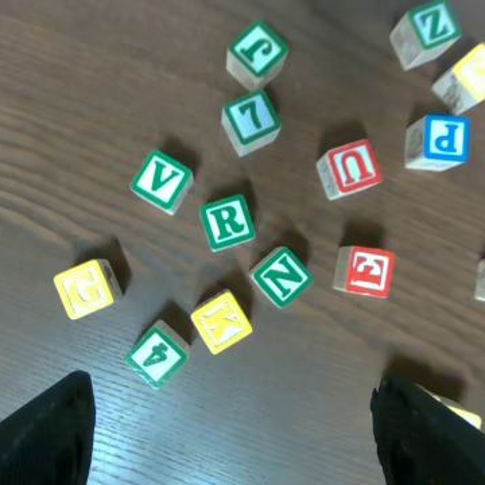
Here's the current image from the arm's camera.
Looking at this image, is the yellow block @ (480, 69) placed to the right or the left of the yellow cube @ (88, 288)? Right
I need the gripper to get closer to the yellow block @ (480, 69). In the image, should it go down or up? Up
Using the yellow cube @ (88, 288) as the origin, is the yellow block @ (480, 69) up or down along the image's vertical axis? Up
